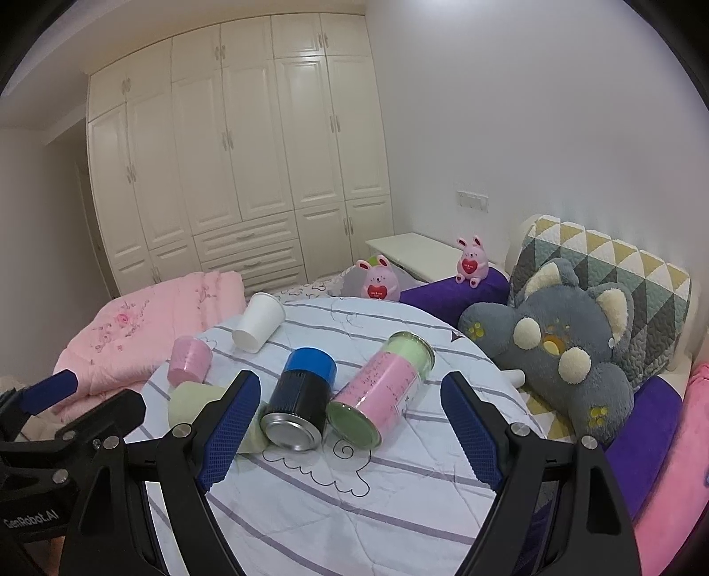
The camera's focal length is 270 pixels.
To fit around the white paper cup at pixel (264, 313), the fingers should spread 58 mm.
From where the picture was taken, the pink quilt at pixel (129, 339) is about 807 mm away.
